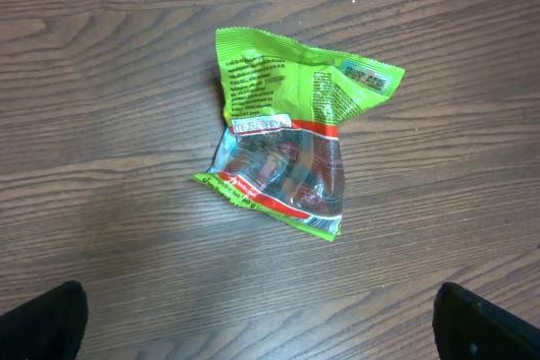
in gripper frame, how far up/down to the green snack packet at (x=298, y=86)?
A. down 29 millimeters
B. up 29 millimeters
B.
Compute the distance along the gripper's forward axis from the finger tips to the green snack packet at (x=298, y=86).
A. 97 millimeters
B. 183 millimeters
B.
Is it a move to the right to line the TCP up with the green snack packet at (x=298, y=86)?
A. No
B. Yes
B.
